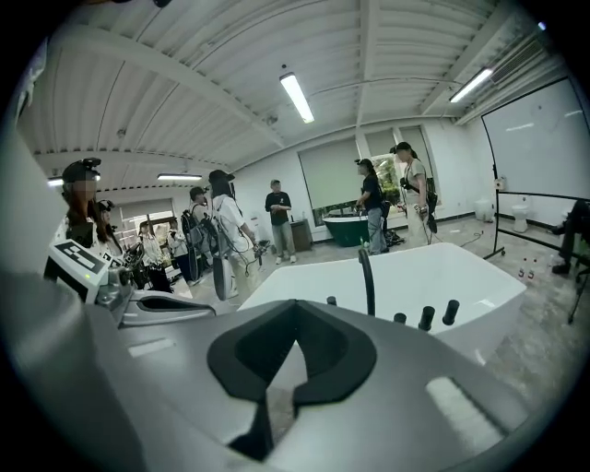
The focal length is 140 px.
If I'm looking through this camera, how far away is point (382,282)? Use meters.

It's about 0.83 m away.

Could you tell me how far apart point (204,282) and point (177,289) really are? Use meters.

roughly 0.80 m

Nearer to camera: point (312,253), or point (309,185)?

Pretty sure it's point (312,253).

